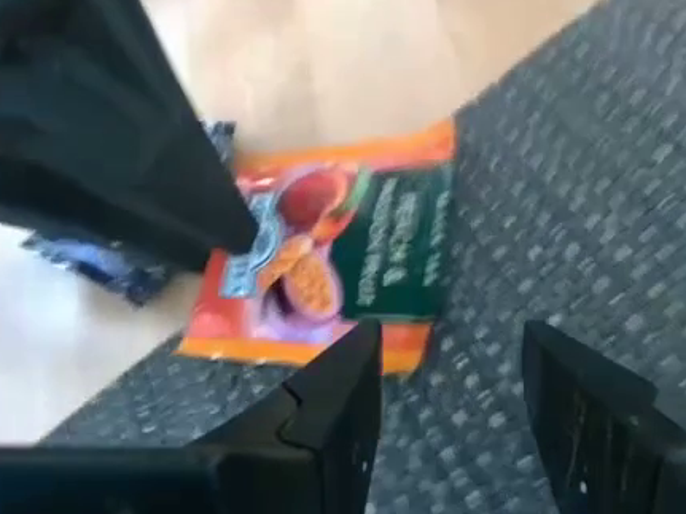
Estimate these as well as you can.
The estimated depth of the spot at pixel (x=405, y=107) from the camera is 15.2 cm.
Relative to the camera, the spot at pixel (x=158, y=201) sits at a depth of 12.8 cm.
Comparing the spot at pixel (x=260, y=328) with the spot at pixel (x=639, y=88), the nearer to the camera is the spot at pixel (x=639, y=88).
Relative to the camera, the spot at pixel (x=532, y=295) sits at a depth of 11.6 cm.
In the real scene, the spot at pixel (x=260, y=328) and the spot at pixel (x=600, y=473) are separated by 9.5 cm, point to point.
The spot at pixel (x=653, y=182) appears at a camera distance of 11.1 cm.
The spot at pixel (x=600, y=473) sits 7.3 cm from the camera.
